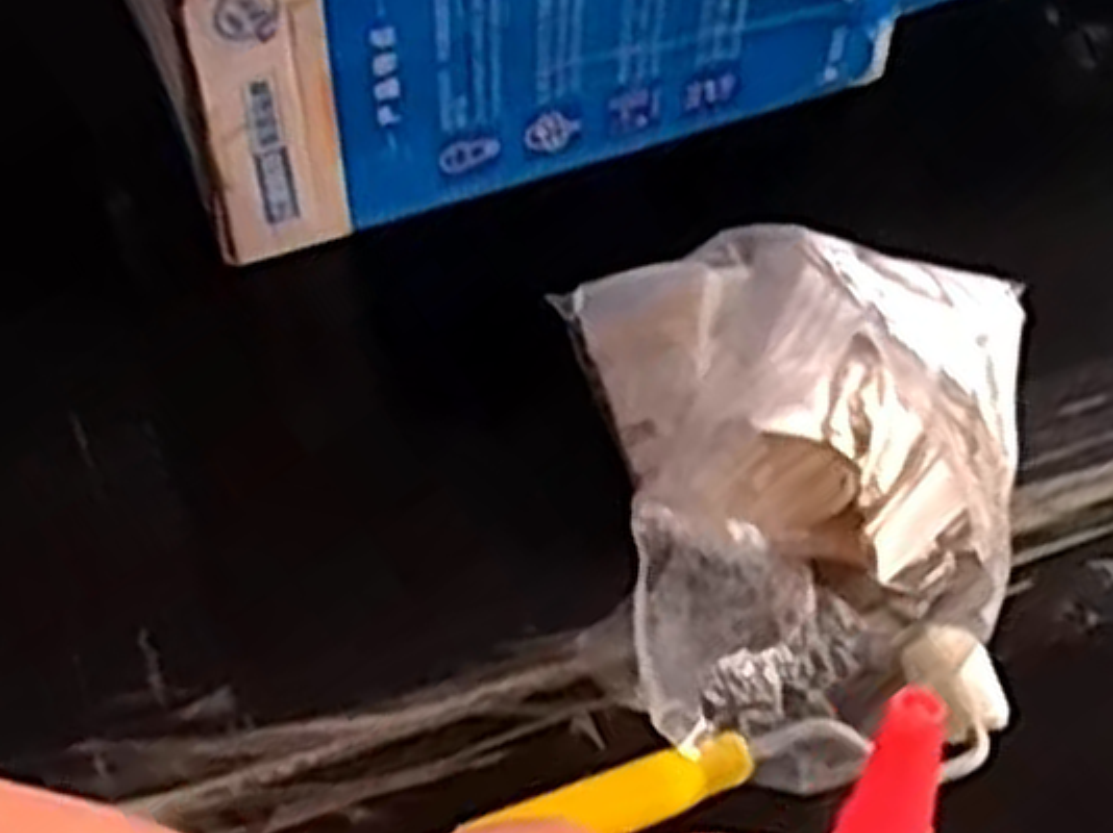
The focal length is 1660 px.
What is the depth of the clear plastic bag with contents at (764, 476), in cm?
53.5
